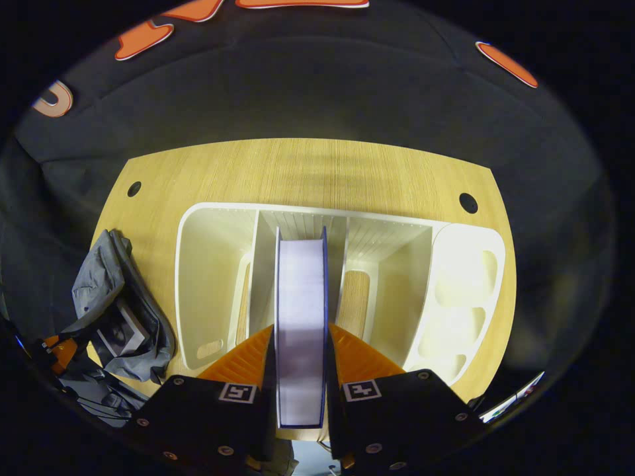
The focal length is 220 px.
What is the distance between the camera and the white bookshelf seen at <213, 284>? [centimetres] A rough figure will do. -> About 25 centimetres.
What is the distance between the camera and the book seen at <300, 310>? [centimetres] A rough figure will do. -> About 13 centimetres.
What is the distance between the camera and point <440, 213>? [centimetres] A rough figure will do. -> About 38 centimetres.
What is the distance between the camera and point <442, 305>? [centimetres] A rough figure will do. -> About 17 centimetres.
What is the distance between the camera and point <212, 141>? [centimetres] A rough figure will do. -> About 45 centimetres.
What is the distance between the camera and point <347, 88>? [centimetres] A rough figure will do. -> About 27 centimetres.
